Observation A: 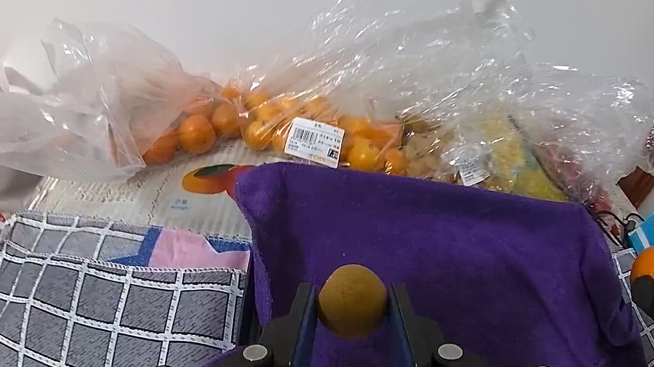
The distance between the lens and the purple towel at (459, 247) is 260 mm.
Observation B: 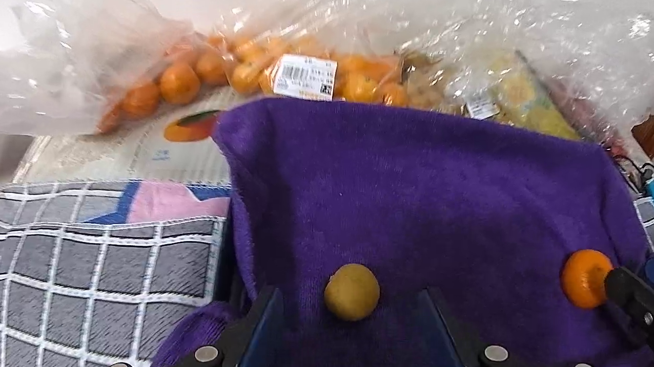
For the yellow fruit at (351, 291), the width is 27 mm.
